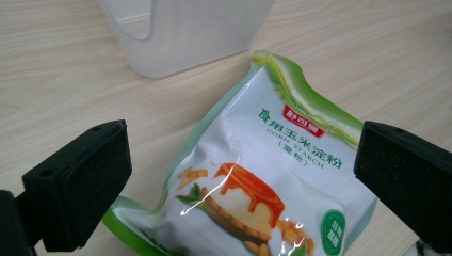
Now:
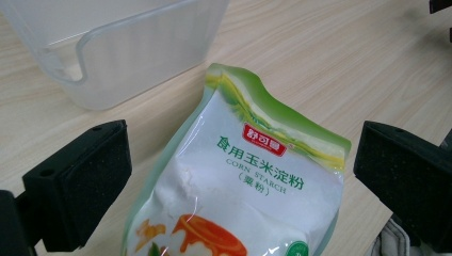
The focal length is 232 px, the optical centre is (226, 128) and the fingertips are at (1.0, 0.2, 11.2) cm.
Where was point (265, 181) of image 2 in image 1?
[304, 154]
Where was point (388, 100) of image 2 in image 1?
[435, 108]
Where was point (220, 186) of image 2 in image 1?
[261, 146]
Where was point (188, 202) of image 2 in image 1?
[230, 153]
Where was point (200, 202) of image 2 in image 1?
[243, 155]
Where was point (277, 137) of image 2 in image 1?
[316, 122]
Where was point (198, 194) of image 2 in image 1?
[241, 148]
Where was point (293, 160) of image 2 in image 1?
[331, 143]
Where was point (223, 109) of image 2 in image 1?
[266, 84]
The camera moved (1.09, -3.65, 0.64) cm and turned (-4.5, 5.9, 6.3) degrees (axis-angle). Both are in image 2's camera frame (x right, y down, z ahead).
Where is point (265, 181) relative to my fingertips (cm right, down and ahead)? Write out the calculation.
Match in image 1: (304, 154)
Lens distortion: small
With the camera's turn undone = (304, 154) rotated by (4.5, -5.9, -6.3) degrees = (279, 128)
Disparity in y = 128 − 181 = -53 px
Pixels from centre = 128 − 128 = 0 px
Depth = (focal length × move down − pixels from centre × move ahead) / disparity = (232 × (-3.65) − 0 × 0.64) / (-53) = (-846.8 − 0) / (-53) = -846.8 / (-53) = 16.0 cm
Right of the camera = (x − centre x) × depth / focal length = (265 − 226) × 16.0 / 232 = 2.7 cm
Down from the camera = (y − centre y) × depth / focal length = (181 − 128) × 16.0 / 232 = 3.7 cm
Offset = (right, down, depth) − fingertips = (2.7, 3.7, 16.0) − (1.0, 0.2, 11.2) = (1.7, 3.5, 4.8) cm
Between the fingers? no
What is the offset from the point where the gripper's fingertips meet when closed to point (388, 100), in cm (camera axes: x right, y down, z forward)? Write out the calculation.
Match in image 1: (435, 108)
Lens distortion: small
With the camera's turn undone = (435, 108) rotated by (4.5, -5.9, -6.3) degrees = (394, 72)
Disparity in y = 72 − 100 = -28 px
Pixels from centre = 72 − 128 = -56 px
Depth = (focal length × move down − pixels from centre × move ahead) / disparity = (232 × (-3.65) − (-56) × 0.64) / (-28) = (-846.8 − (-35.84)) / (-28) = -810.96 / (-28) = 29.0 cm
Right of the camera ≈ 20.5 cm
Down from the camera ≈ -3.5 cm
Offset = (right, down, depth) − fingertips = (20.5, -3.5, 29.0) − (1.0, 0.2, 11.2) = (19.5, -3.7, 17.8) cm
Between the fingers? no
